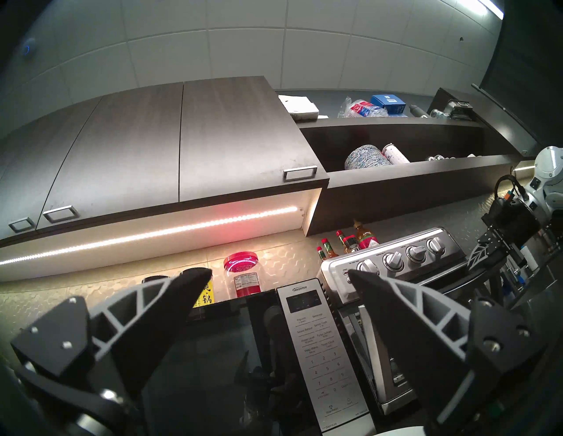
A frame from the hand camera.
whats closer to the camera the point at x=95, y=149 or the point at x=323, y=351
point at x=323, y=351

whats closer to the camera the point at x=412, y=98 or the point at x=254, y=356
point at x=254, y=356

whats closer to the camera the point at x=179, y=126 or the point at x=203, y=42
point at x=179, y=126

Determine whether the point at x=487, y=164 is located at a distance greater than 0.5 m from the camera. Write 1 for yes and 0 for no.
1

